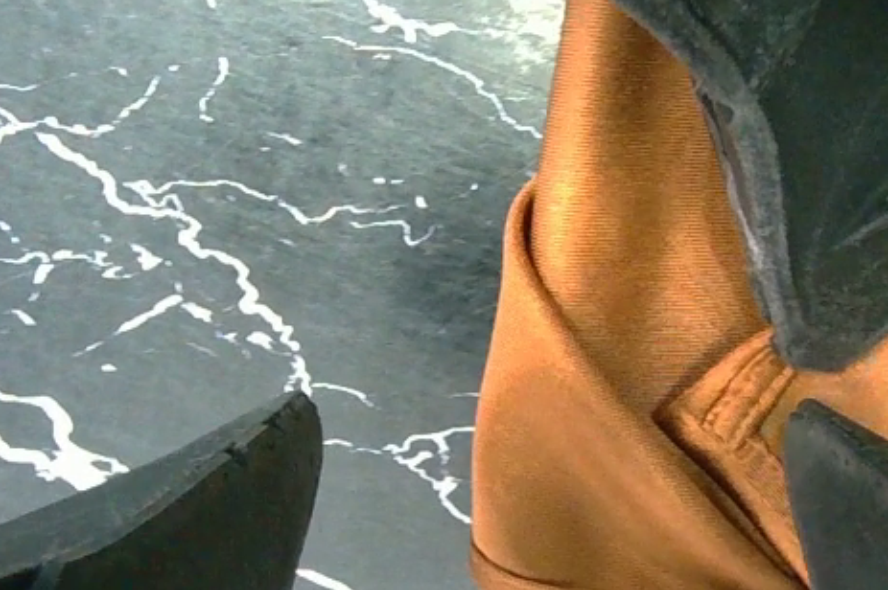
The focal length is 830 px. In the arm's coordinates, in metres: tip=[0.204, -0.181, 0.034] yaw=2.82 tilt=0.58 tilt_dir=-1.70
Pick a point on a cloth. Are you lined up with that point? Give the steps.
Cloth: at (641, 393)
Where the gripper would land: (549, 406)
Error right in the picture: about 0.016 m
Error up in the picture: about 0.000 m
Picture right, in the arm's axes = (cos(yaw), sin(yaw)) = (cos(2.82), sin(2.82)) = (-0.949, 0.316)
Picture up, in the arm's axes = (-sin(yaw), cos(yaw)) = (-0.316, -0.949)
Move = error right * picture right + error up * picture up = 0.016 * (-0.949, 0.316) + 0.000 * (-0.316, -0.949) = (-0.015, 0.005) m
New position = tip + move = (0.204, -0.181) + (-0.015, 0.005) = (0.189, -0.176) m
Distance to move = sqrt((-0.015)^2 + 0.005^2) = 0.016 m
Lined up (within 0.02 m)? 0.016 < 0.02, so yes
